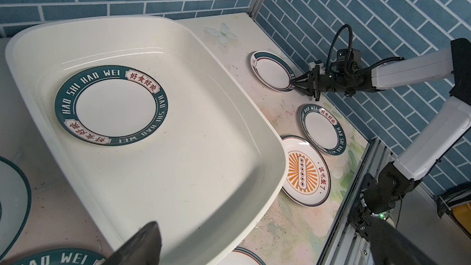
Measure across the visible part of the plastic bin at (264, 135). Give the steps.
Actual span ≈ 46.3 cm
Opposite edges: (67, 20), (236, 246)
Apparent span = √((236 - 67)² + (246 - 20)²) = 282 px
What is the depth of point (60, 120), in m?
0.350
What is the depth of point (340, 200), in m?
0.578
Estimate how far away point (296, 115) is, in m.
0.691
